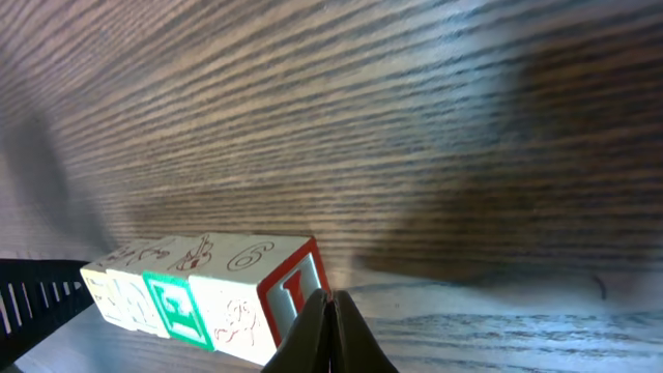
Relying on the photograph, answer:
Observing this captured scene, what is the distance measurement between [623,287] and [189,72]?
134 mm

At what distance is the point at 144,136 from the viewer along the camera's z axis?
0.469ft

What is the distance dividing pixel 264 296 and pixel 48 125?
18.3 cm

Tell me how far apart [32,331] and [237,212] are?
0.452 feet

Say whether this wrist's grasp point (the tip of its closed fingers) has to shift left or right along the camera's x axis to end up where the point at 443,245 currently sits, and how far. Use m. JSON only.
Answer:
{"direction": "right", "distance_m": 0.031}

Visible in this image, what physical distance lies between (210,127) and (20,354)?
158 millimetres

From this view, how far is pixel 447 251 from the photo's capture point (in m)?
0.089

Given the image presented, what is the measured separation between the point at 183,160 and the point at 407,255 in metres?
0.094

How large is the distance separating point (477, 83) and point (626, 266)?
0.049m

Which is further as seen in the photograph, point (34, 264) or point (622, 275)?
point (34, 264)

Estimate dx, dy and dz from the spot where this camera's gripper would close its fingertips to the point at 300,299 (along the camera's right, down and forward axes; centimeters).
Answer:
(-0.8, 0.0, 0.8)

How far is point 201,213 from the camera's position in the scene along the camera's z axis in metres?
0.141

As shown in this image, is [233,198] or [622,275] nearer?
[622,275]

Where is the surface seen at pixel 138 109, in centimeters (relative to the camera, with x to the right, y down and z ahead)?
(-7.9, -3.2, 13.8)

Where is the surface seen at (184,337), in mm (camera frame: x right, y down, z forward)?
(-52, 55, 120)

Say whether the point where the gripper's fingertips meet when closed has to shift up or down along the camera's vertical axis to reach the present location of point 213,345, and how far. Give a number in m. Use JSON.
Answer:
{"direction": "down", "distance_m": 0.018}

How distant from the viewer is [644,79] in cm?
5.9

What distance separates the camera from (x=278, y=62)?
0.096 metres

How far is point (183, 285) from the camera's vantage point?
10.8 cm

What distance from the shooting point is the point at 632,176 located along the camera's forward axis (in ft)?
0.210

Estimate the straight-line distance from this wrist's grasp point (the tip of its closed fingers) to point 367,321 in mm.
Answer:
26

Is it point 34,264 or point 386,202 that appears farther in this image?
point 34,264

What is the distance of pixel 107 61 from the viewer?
138 millimetres

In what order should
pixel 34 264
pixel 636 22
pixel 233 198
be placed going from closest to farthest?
pixel 636 22 → pixel 233 198 → pixel 34 264

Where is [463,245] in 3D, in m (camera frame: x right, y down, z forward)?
(0.035, 0.015, 0.086)

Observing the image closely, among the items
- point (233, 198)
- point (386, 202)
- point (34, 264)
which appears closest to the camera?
point (386, 202)

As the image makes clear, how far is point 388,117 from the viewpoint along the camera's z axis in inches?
3.33
